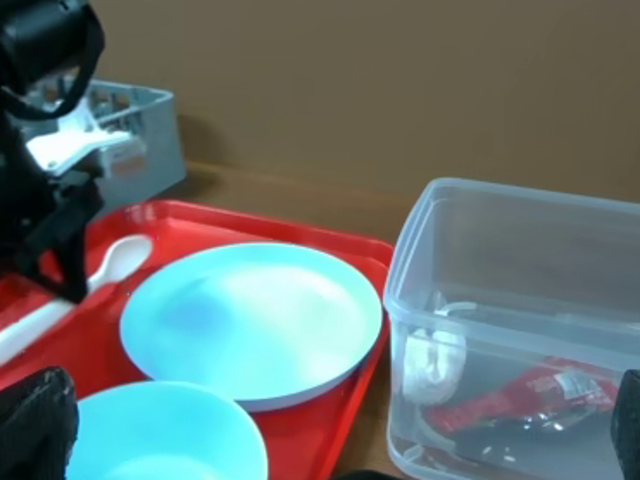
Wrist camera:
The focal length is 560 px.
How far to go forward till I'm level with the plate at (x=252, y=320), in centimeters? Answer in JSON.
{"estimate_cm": 26.6}
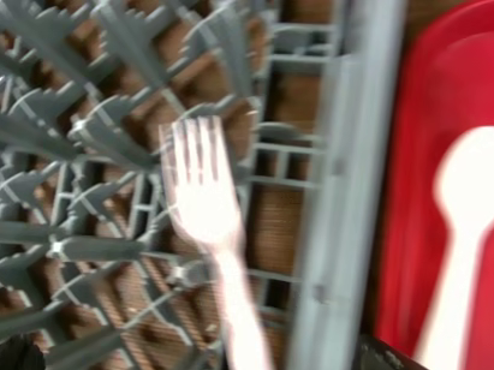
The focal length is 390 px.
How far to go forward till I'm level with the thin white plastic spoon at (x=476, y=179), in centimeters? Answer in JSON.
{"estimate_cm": 11.7}
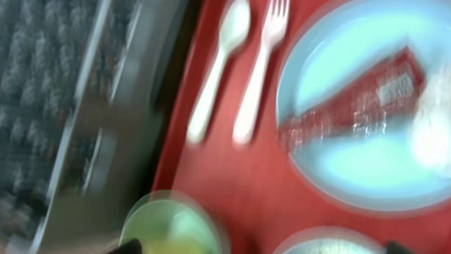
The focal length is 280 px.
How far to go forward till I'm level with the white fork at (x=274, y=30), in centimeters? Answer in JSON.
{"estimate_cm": 22.9}
